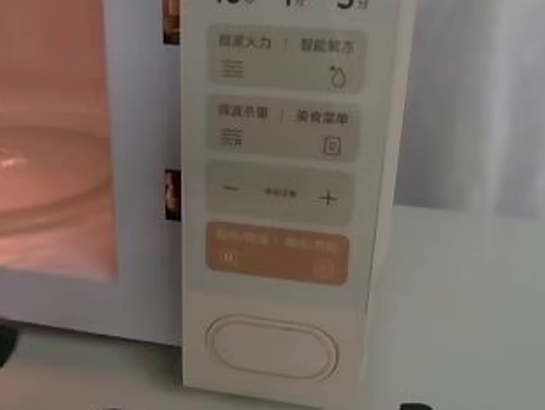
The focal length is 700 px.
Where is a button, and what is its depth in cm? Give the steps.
Location: (250, 344)
Edge pixels: (206, 338), (336, 356)
Apparent size = sqrt((336 - 206)^2 + (356 - 338)^2) = 131 px
True size ≈ 5.7 cm
Distance from the camera = focal length * true size / apparent size = 700 * 5.7 / 131 = 30.5 cm
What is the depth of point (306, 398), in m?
0.307
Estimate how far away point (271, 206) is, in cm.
27.5
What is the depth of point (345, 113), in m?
0.255
